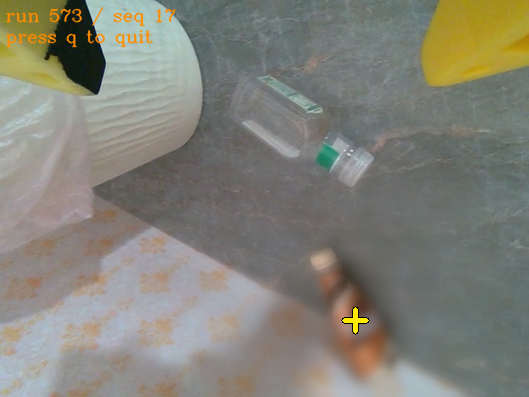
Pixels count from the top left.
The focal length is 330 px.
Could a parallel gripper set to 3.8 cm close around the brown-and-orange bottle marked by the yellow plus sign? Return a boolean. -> false
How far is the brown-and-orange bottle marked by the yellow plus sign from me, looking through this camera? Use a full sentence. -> The distance from the camera to the brown-and-orange bottle marked by the yellow plus sign is 39.4 cm.
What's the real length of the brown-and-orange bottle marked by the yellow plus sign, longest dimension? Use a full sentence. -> Measured end to end, the brown-and-orange bottle marked by the yellow plus sign is approximately 16.7 cm.
